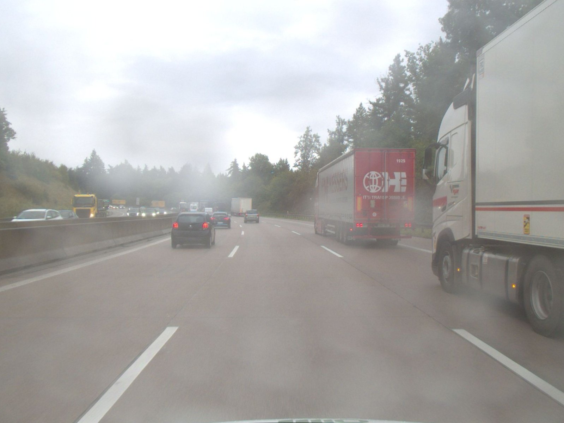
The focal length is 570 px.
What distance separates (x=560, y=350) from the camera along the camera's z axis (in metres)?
6.06

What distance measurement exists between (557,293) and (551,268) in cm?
137

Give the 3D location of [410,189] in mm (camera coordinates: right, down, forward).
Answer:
(5104, -843, 22447)

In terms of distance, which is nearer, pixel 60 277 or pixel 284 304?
pixel 284 304

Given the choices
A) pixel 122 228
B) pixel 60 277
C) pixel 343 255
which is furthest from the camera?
pixel 122 228

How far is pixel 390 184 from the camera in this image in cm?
2226

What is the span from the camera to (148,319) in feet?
26.8

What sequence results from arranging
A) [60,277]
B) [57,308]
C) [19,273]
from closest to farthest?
[57,308] → [60,277] → [19,273]

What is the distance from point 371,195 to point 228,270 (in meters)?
9.11

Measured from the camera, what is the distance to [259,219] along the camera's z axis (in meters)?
68.7

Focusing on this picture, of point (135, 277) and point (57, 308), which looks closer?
point (57, 308)

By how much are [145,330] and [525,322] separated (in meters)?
4.56

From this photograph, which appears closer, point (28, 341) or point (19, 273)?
point (28, 341)

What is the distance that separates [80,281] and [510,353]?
31.5ft

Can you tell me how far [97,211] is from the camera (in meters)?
72.0

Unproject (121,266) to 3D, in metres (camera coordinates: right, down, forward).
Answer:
(-4.44, 1.46, 15.89)

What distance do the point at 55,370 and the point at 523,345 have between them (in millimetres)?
5024

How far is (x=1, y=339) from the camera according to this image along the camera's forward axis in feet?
22.7

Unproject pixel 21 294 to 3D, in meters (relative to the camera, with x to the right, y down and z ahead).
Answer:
(-4.82, 1.47, 10.65)

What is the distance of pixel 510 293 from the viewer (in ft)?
20.5

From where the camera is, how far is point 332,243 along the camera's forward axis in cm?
2249

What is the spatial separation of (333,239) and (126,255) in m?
7.85

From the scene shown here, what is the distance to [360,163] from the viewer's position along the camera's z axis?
22.3 meters
